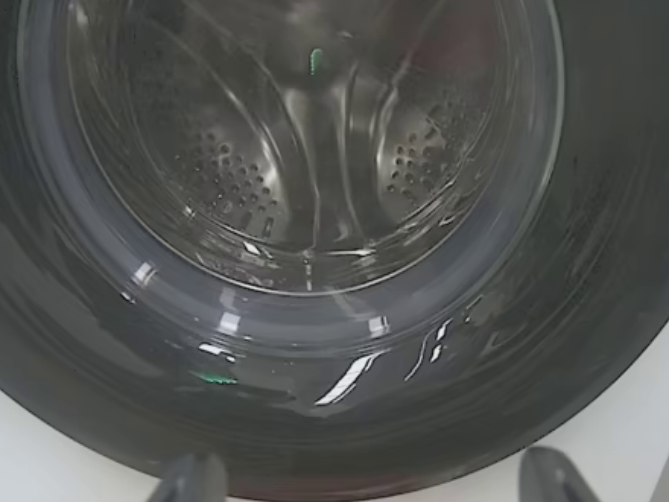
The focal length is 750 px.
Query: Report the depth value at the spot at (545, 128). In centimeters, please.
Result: Approx. 39.3 cm
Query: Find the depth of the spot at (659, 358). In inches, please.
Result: Approx. 18.0 in
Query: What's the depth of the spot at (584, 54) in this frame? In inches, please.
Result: Approx. 14.2 in
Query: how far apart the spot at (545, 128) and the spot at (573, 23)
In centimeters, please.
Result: Approx. 5.5 cm
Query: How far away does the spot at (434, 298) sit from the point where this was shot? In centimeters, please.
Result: Approx. 45.7 cm
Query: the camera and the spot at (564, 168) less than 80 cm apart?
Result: Yes
